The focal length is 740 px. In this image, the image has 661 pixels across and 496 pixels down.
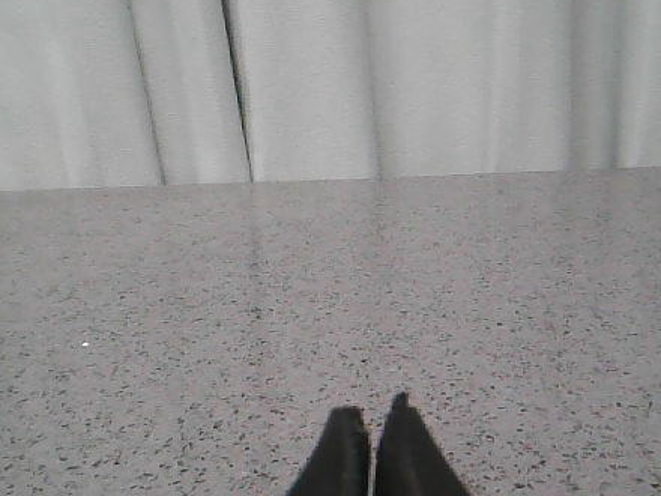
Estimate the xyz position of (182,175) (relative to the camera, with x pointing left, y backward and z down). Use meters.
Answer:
(0.122, -0.622, -0.060)

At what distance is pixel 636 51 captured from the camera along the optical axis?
564mm

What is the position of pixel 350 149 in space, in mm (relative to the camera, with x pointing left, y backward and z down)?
(-17, -602, -80)

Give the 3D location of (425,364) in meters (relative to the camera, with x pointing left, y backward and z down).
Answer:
(-0.042, -0.327, 0.052)

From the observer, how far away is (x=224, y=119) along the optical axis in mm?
594

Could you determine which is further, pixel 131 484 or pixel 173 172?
pixel 173 172

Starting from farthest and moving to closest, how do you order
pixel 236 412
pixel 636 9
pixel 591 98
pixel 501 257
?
pixel 591 98 → pixel 636 9 → pixel 501 257 → pixel 236 412

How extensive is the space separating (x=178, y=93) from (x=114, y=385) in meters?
0.325

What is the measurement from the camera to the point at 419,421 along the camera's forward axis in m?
0.107

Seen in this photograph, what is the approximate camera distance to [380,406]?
29.8 centimetres

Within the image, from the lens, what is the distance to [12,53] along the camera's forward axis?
1.931 feet

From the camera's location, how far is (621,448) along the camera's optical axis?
0.863ft

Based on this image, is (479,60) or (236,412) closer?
(236,412)

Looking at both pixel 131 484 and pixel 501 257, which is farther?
pixel 501 257

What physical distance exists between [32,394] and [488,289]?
8.94 inches

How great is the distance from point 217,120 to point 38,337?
0.880ft

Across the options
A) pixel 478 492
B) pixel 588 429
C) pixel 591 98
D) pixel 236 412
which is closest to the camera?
pixel 478 492

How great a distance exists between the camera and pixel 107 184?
62.0 centimetres

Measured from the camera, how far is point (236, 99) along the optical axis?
0.596m

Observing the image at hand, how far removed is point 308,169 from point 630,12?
277 millimetres

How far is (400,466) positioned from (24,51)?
57.8cm

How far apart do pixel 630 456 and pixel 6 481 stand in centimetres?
22.1

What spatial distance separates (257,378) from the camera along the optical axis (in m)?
0.325
